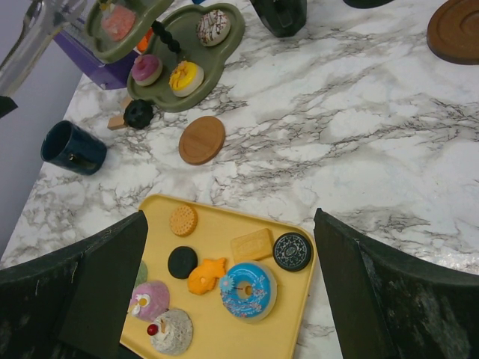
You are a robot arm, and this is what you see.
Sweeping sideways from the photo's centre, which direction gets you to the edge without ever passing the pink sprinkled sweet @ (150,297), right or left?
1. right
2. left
1. right
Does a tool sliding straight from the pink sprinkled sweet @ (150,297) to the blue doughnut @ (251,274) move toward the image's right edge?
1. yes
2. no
1. yes
